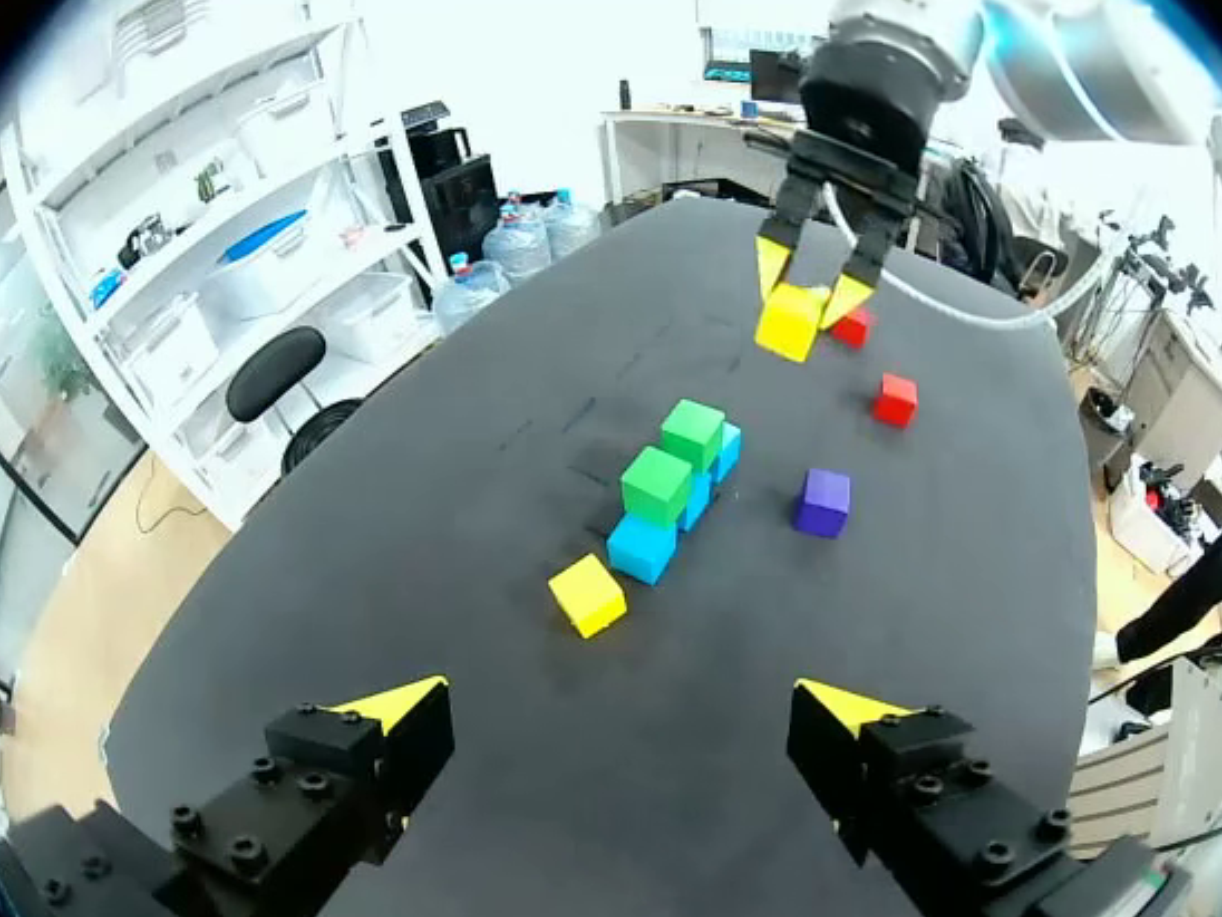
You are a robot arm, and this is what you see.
With left and right reversed by mistake, which of the green cube at pixel (654, 480) or the red cube at pixel (897, 402) would be picked as 'the one on the right'? -> the green cube
After a vertical flip of this frame, where would the purple cube at pixel (823, 505) appear: left or right? -> right
If air were blown at the red cube at pixel (897, 402) from the photo's middle outward, which way would the red cube at pixel (897, 402) be pushed, right or left? -> right
Does dragging the purple cube at pixel (823, 505) leftward take it away from the middle of the image? -> no
